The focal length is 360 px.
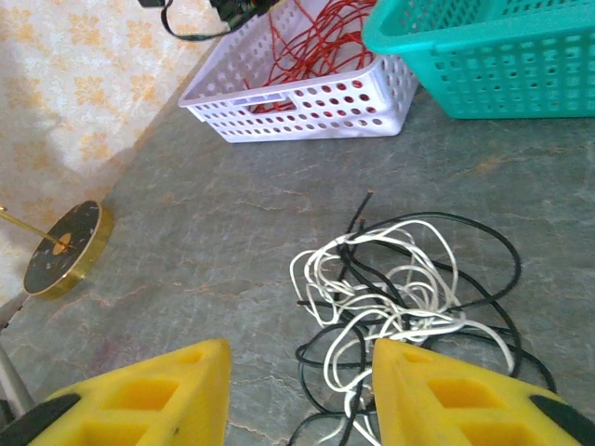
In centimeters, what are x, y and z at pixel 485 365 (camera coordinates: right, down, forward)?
(10.5, 8.3, 20.5)

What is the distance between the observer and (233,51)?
0.49m

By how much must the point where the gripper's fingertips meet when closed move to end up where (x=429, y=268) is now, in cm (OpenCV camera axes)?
(8.3, -0.4, 14.2)

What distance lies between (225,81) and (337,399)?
0.41 metres

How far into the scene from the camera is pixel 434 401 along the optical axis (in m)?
0.06

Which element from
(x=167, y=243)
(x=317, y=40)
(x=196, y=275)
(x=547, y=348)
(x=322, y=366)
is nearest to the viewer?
(x=547, y=348)

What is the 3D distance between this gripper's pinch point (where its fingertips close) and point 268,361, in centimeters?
19.7

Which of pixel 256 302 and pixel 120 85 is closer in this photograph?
pixel 256 302

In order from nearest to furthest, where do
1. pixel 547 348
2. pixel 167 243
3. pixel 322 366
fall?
pixel 547 348 < pixel 322 366 < pixel 167 243

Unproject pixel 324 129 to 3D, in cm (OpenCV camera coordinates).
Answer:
(2.4, -9.1, 36.5)

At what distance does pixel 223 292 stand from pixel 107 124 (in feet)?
1.56

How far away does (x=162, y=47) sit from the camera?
69.0cm

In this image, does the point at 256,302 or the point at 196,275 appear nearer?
the point at 256,302

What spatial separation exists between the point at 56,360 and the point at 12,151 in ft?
1.13

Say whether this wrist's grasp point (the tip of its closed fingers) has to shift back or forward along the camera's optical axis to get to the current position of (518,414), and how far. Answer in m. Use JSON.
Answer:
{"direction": "back", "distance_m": 0.035}

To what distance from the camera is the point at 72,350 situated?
0.41 meters

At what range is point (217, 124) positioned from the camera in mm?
431

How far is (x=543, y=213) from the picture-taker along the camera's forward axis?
233mm

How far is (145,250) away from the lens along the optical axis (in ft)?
1.44

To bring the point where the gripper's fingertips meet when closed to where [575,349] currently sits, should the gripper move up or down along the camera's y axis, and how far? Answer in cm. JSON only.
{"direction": "down", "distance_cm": 3.3}

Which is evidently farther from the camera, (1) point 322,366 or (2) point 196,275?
(2) point 196,275

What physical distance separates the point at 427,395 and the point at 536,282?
191 millimetres

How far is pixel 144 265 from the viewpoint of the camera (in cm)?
42.4

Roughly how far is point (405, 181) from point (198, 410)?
0.27 m

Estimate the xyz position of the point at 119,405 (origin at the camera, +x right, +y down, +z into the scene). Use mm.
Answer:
(-33, 34, 66)

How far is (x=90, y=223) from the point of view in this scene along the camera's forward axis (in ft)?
1.67

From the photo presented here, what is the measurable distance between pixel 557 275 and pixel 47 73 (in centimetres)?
70.8
